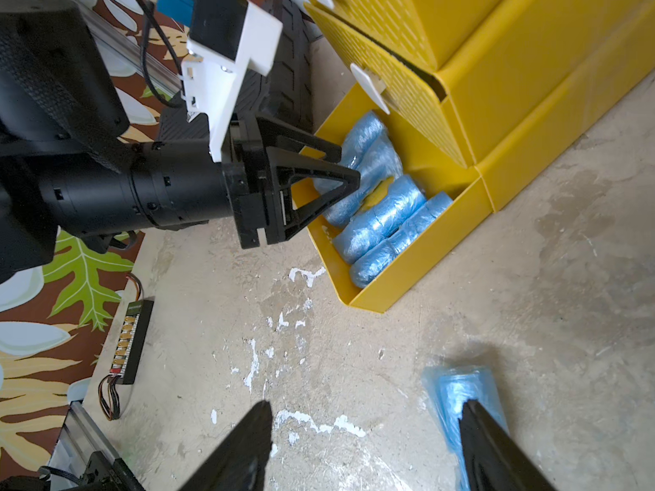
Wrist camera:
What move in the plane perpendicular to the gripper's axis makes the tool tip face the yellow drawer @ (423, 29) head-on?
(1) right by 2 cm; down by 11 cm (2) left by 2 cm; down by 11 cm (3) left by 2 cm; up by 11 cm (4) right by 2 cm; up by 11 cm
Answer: (4)
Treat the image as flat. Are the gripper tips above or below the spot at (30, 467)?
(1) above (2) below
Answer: (1)
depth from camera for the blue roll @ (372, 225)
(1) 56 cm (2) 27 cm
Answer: (2)
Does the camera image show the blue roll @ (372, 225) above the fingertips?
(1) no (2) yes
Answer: (2)
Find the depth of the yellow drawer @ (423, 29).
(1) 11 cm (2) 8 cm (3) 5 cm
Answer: (1)
